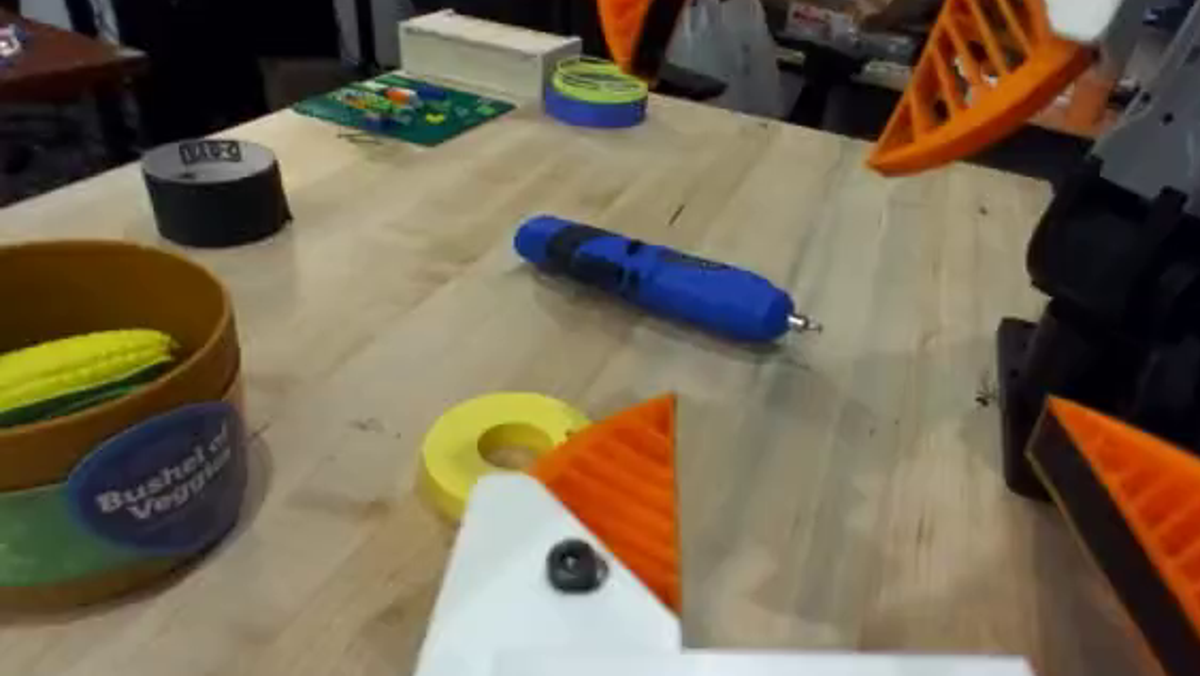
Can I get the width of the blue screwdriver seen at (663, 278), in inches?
1.8 inches
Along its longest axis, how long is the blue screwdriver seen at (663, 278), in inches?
8.7 inches
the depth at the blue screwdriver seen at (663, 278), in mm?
517 millimeters
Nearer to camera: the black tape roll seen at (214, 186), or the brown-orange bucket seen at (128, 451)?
the brown-orange bucket
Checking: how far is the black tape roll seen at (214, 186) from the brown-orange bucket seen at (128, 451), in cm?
32.1 centimeters
